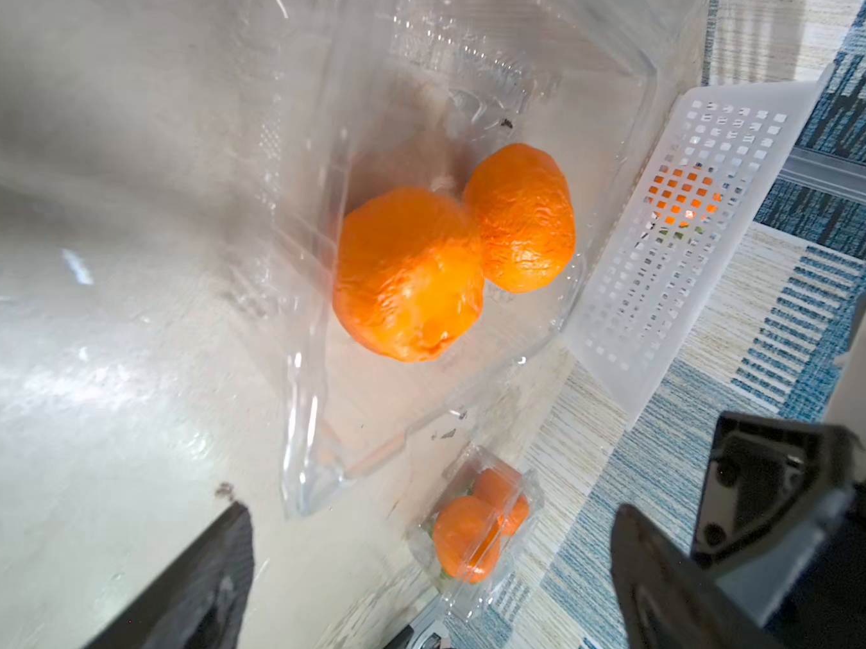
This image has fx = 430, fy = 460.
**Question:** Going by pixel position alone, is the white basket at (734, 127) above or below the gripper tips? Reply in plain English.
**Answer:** The white basket at (734, 127) appears above the gripper tips in the photo.

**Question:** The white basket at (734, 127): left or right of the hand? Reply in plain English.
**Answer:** For alignment with the white basket at (734, 127), the direction of travel is right.

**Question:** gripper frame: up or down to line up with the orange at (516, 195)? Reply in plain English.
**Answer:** For pointing at the orange at (516, 195), the required vertical shift in gripper coordinates is up.

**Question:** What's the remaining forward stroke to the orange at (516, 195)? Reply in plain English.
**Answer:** Ignoring sideways offset, the orange at (516, 195) is ahead of the fingertips along the approach axis by 9.3 centimetres.

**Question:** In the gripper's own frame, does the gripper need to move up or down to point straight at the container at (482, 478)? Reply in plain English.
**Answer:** In the gripper's frame, the vertical direction toward the container at (482, 478) is down.

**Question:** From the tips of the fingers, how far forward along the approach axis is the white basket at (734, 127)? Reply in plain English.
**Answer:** The fingertips would draw level with the white basket at (734, 127) after a forward move of 34.2 centimetres.

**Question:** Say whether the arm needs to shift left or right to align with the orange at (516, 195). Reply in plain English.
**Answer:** To grasp the orange at (516, 195), the jaws have to slide right.

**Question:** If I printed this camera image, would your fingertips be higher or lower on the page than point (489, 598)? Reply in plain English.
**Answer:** The fingertips are higher in the camera image.

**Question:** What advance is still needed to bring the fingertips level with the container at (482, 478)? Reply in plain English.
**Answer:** The forward offset of the container at (482, 478) from the gripper's fingertips along the gripper's axis is 24.0 centimetres.

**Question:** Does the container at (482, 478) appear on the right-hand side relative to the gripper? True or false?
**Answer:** true

